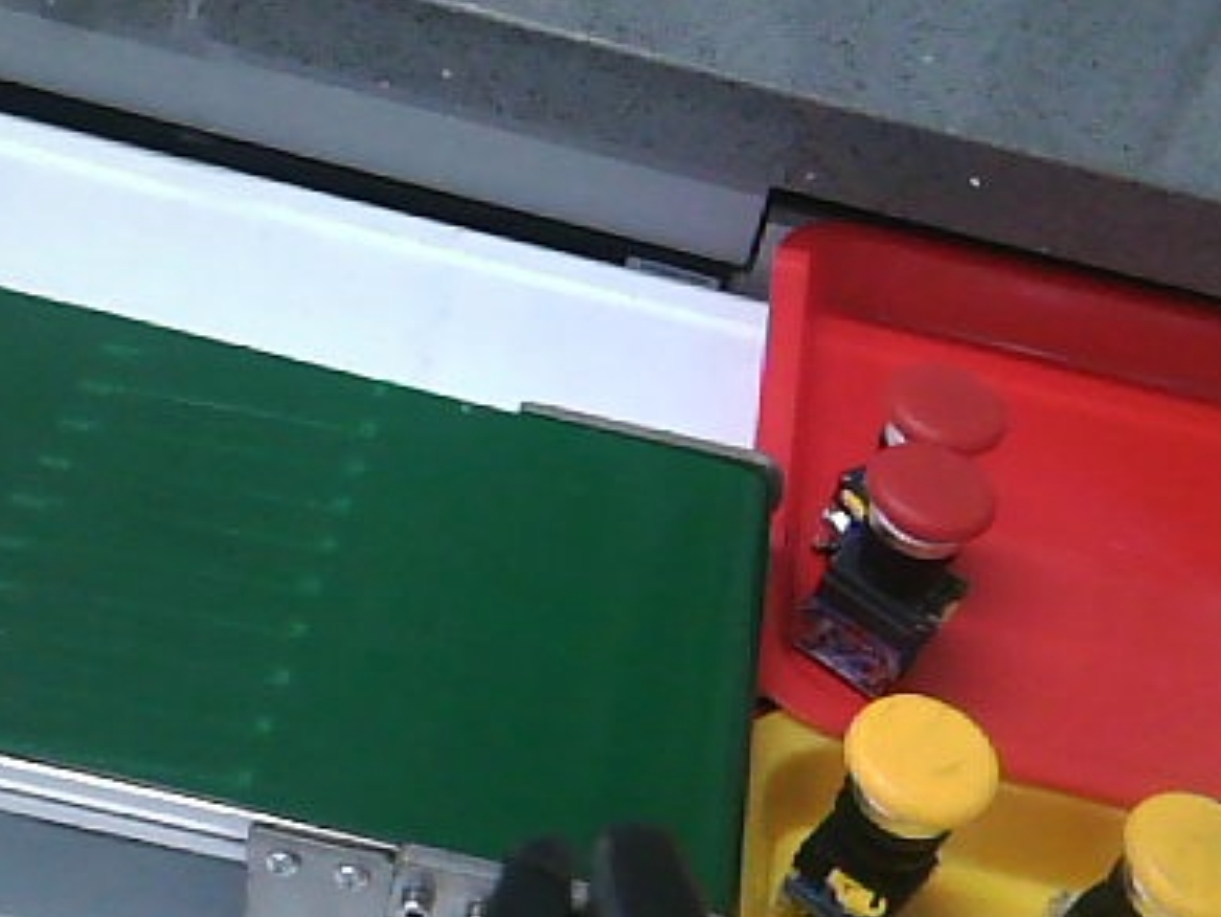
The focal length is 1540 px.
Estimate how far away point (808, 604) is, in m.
0.476
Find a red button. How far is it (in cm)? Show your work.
Location: (943, 406)
Edges: (890, 393), (1005, 421)
Size in pixels = √((1005 − 890)² + (421 − 393)²) = 118 px
Physical size ≈ 3.6 cm
Distance = focal length × physical size / size in pixels = 1540 × 3.6 / 118 = 47.0 cm
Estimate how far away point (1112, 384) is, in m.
0.611
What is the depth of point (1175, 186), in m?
0.546
